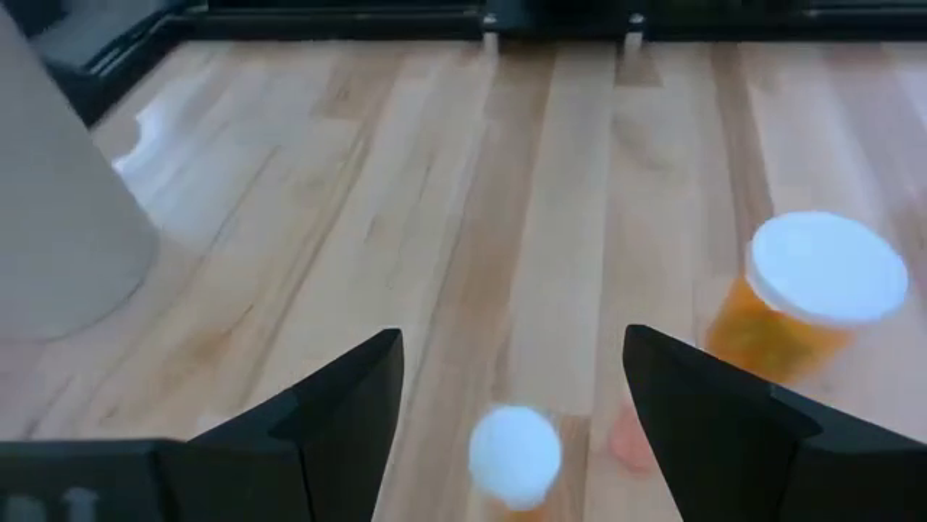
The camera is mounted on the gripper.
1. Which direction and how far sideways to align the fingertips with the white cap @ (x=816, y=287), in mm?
right: 107 millimeters
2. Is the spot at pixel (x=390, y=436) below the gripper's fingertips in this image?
yes
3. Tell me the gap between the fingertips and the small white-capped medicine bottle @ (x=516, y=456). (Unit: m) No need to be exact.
about 0.05 meters
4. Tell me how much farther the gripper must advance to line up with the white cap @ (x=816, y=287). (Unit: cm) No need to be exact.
about 5 centimeters
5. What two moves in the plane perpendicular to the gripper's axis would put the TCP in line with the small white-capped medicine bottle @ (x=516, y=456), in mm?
right: 4 millimeters; down: 45 millimeters
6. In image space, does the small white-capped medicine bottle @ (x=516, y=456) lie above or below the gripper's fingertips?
below
